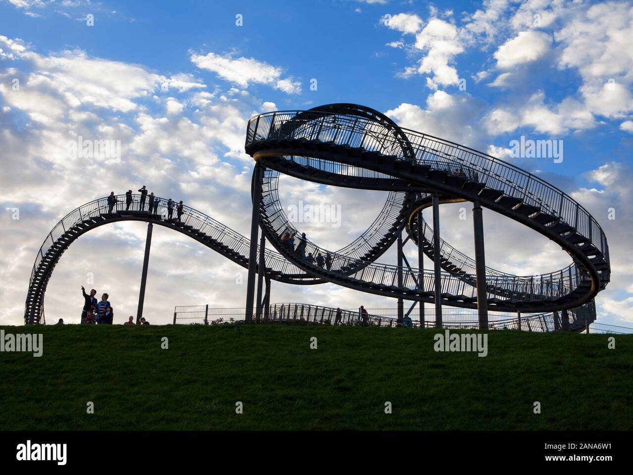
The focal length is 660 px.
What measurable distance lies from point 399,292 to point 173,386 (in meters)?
18.2

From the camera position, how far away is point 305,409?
14.3 metres

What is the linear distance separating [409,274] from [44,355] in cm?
1939

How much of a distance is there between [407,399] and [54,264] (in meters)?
35.1

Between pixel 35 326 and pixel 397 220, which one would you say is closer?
pixel 35 326

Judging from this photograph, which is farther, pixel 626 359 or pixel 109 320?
pixel 109 320

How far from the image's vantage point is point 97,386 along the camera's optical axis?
53.1 feet

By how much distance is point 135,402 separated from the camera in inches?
590

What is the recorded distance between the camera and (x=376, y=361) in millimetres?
17740

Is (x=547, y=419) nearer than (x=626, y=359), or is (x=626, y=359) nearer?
(x=547, y=419)

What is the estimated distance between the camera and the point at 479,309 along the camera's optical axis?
24.9 m

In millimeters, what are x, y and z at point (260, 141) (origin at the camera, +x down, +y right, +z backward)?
(-4308, -2514, -29726)

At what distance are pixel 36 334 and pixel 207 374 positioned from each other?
304 inches

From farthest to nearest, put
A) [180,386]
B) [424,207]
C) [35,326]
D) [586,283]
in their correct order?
[424,207], [586,283], [35,326], [180,386]

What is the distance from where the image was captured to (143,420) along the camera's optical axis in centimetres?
1392

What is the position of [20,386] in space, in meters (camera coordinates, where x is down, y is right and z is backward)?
(3.72, -7.41, -16.55)

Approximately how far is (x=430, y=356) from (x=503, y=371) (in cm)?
228

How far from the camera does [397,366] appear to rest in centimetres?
1712

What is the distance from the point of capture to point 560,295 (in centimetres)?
2999

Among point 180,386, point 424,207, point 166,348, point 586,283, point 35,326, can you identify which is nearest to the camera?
point 180,386

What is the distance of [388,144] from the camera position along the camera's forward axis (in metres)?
28.4

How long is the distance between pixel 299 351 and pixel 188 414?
5.40 m
